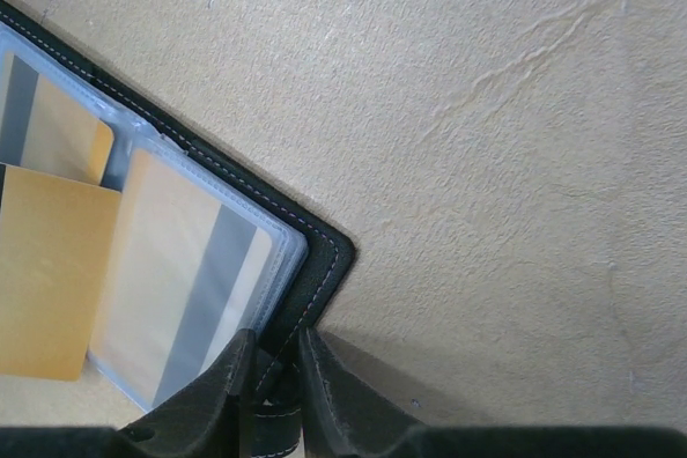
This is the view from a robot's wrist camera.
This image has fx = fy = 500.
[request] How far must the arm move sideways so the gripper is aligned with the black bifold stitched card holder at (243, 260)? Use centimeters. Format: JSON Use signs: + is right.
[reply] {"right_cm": -1.0}
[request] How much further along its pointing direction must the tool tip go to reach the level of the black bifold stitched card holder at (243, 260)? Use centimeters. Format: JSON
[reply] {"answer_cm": 1.5}
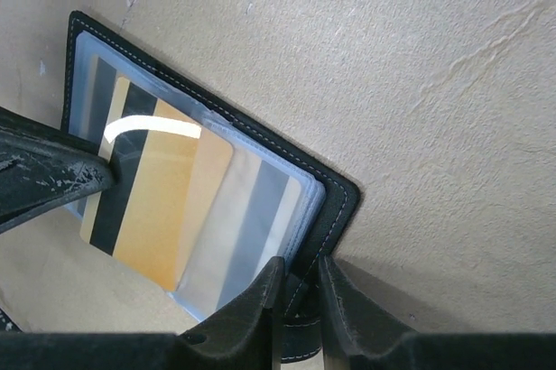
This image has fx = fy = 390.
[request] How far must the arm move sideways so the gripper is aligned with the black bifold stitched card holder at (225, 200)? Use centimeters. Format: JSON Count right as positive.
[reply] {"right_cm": -3.0}
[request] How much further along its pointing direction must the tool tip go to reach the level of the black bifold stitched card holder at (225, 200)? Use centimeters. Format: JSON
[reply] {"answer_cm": 2.3}
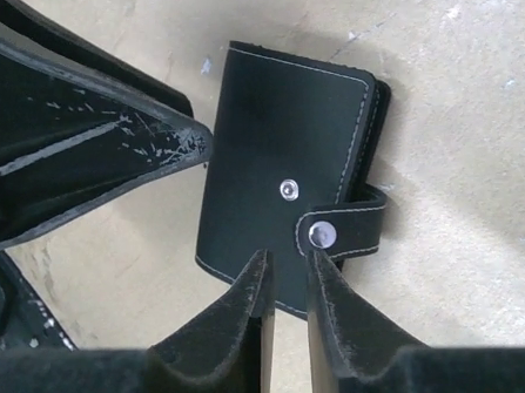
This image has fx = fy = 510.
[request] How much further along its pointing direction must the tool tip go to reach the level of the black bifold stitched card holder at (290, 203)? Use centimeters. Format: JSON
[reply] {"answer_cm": 5.1}
